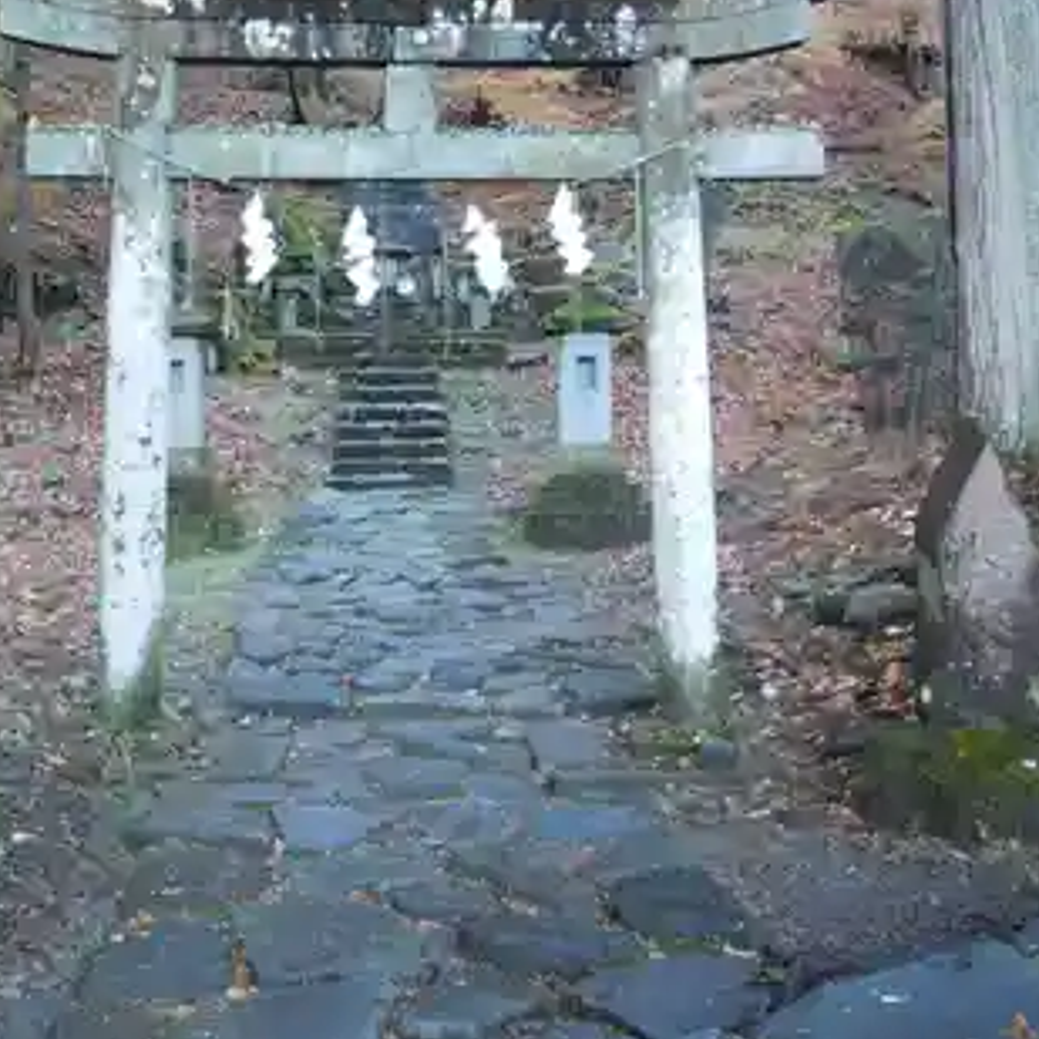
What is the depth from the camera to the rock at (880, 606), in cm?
768.4
